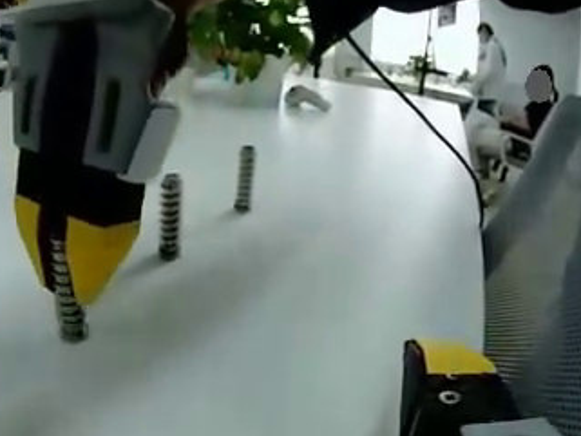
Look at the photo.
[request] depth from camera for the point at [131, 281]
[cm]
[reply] 22.3 cm
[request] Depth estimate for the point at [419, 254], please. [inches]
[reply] 12.3 in
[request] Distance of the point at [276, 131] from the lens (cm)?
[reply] 67.5 cm
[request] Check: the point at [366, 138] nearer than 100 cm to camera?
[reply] yes
